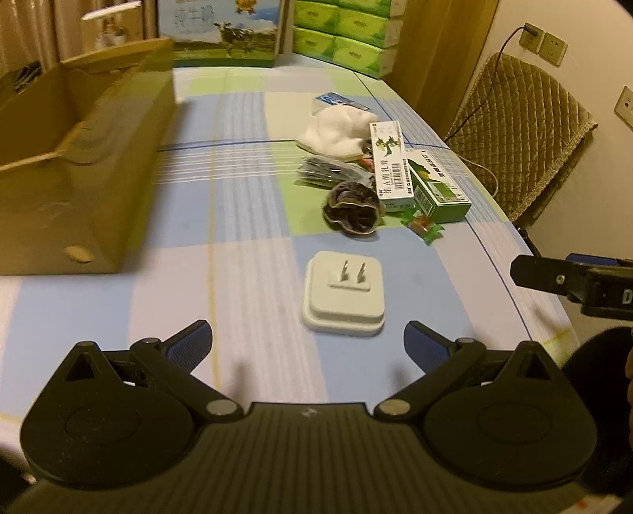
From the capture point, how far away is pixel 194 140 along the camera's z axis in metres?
0.365

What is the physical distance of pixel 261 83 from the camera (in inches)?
20.11

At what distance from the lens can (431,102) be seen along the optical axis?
2.903ft

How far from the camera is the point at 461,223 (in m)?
0.330

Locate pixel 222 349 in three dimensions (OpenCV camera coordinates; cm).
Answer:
(-6.4, 7.2, 20.3)

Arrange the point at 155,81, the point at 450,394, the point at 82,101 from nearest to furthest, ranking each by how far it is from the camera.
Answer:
the point at 450,394
the point at 155,81
the point at 82,101

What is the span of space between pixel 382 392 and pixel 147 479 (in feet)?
0.638

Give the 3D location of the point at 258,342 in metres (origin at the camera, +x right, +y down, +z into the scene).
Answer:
(-0.037, 0.068, 0.211)

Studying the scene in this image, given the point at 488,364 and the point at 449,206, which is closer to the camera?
the point at 488,364

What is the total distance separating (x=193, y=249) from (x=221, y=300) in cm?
6.0

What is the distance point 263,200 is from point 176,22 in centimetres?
53.1

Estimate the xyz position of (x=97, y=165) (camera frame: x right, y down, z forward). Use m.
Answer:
(-0.162, -0.066, 0.177)

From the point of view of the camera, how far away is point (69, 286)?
0.206m

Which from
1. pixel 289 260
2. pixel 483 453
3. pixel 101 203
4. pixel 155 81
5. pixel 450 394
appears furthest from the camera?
pixel 155 81

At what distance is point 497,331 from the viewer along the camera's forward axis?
0.787 ft

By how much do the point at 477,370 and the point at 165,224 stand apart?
0.282 meters

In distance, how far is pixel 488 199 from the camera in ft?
1.238

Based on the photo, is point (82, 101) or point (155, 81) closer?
point (155, 81)

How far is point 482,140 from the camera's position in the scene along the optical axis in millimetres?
773

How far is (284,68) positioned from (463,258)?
55.5cm

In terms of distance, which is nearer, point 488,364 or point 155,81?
point 488,364

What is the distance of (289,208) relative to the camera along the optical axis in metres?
0.305

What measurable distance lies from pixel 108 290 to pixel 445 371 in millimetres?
257
